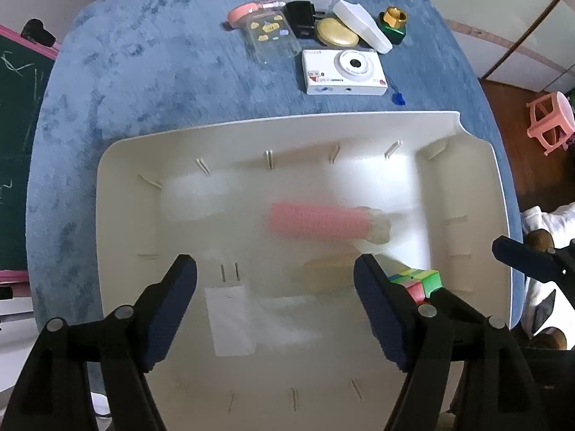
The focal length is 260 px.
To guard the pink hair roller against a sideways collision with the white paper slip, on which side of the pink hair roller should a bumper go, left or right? left
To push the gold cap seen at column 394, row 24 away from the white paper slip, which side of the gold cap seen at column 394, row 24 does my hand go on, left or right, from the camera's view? left
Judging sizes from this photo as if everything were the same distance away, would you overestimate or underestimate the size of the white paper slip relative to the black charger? overestimate
